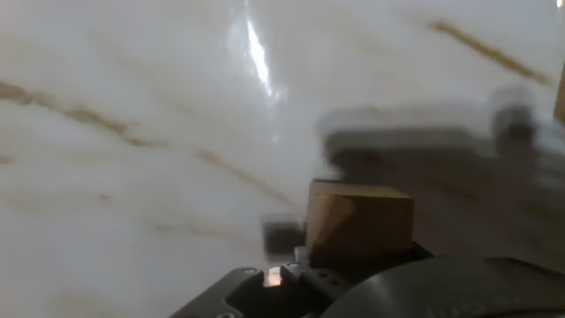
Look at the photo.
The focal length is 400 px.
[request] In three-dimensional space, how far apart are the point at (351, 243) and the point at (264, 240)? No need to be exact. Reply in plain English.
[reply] Straight-line distance, the point at (351, 243) to the point at (264, 240): 124 millimeters.
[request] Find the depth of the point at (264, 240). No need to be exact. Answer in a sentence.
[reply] Measured from the camera, the point at (264, 240) is 281 millimeters away.
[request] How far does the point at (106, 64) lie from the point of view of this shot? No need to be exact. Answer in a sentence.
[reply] The range from the camera to the point at (106, 64) is 262 millimeters.
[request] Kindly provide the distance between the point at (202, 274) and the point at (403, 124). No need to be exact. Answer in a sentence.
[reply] The distance from the point at (202, 274) to the point at (403, 124) is 175 millimeters.
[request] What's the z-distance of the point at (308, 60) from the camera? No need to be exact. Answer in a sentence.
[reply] The camera sees the point at (308, 60) at a depth of 260 millimeters.
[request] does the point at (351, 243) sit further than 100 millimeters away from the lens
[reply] yes
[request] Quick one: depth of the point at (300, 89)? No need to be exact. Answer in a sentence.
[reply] Relative to the camera, the point at (300, 89) sits at a depth of 263 millimeters.
